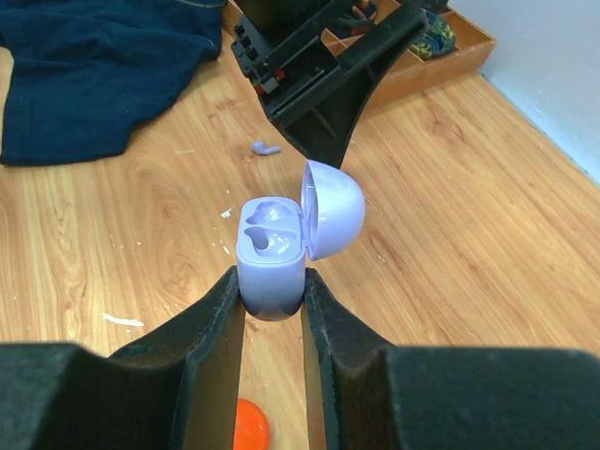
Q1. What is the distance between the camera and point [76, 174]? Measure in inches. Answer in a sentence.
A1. In this image, the depth of point [76, 174] is roughly 15.1 inches.

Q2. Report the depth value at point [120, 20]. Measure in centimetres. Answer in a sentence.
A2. From the lens, point [120, 20] is about 51.0 centimetres away.

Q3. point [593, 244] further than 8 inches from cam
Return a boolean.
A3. True

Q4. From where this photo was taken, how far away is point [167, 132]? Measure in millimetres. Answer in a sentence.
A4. Looking through the camera, point [167, 132] is about 440 millimetres away.

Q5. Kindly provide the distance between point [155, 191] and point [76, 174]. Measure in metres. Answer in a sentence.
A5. Point [76, 174] lies at a distance from point [155, 191] of about 0.079 metres.

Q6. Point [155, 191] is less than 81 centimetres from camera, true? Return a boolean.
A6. True

